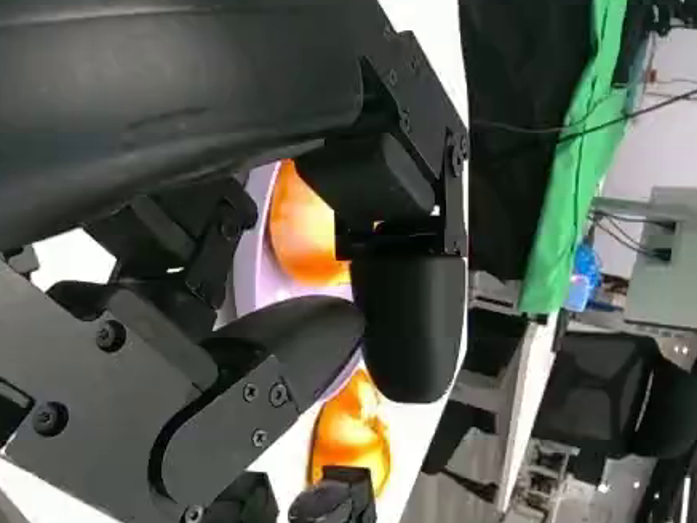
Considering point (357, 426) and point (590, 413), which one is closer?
point (357, 426)

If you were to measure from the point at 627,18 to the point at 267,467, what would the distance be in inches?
39.32

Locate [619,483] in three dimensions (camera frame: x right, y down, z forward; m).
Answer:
(2.510, 2.069, 5.637)

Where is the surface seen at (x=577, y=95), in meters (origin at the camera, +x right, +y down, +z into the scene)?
(0.313, -0.227, 0.855)

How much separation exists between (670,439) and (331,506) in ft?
6.73

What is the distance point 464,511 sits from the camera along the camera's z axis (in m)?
4.63

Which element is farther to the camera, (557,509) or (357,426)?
(557,509)

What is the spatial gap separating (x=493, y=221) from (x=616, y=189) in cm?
152.3

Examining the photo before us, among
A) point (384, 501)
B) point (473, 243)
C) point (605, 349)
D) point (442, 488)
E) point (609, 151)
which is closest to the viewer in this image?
point (384, 501)

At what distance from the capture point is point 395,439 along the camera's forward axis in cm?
67.7

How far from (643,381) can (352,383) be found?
189.6 cm

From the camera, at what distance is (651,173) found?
2242mm

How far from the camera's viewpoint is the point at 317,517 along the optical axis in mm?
304

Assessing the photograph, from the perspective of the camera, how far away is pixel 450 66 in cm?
59.6

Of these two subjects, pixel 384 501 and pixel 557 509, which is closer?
pixel 384 501

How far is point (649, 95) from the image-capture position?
2101 mm

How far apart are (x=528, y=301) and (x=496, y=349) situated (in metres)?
0.64

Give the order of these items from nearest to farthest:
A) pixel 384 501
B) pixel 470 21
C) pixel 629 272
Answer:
1. pixel 384 501
2. pixel 470 21
3. pixel 629 272

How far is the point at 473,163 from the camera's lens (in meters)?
0.98

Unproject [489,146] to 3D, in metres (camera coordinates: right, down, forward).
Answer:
(0.213, -0.173, 0.948)

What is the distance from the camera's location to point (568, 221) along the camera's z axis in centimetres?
99.6

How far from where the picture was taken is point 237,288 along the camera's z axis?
0.30m

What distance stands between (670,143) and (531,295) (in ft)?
4.68
